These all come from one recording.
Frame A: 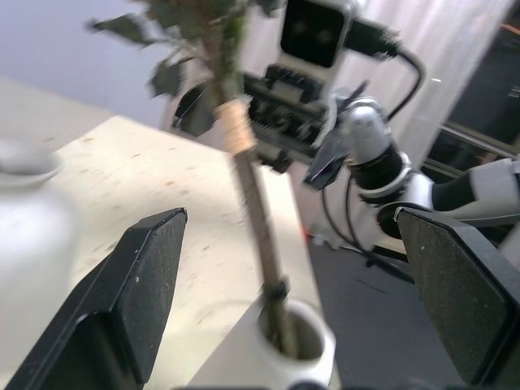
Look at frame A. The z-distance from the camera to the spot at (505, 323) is 60 mm.
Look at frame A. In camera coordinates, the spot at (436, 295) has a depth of 82 mm.
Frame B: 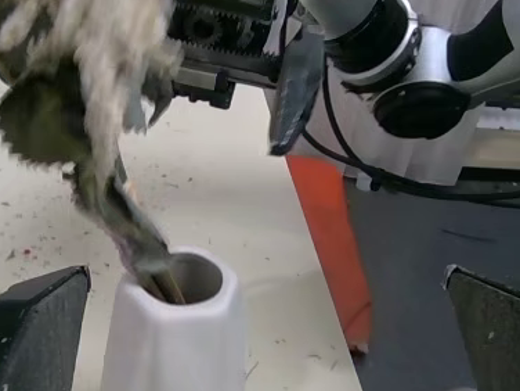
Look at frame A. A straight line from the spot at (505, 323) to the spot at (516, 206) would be 326 mm long.
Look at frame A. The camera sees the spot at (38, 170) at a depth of 182 mm.
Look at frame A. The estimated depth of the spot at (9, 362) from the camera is 196 mm.
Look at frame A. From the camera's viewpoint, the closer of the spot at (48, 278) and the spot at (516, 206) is the spot at (48, 278).
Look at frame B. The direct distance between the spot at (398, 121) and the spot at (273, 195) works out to 146 mm.
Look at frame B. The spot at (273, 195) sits 514 mm from the camera.
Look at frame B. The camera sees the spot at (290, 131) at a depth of 183 mm.
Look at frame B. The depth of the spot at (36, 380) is 71 mm.
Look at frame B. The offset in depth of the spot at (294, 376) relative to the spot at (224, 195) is -174 mm.
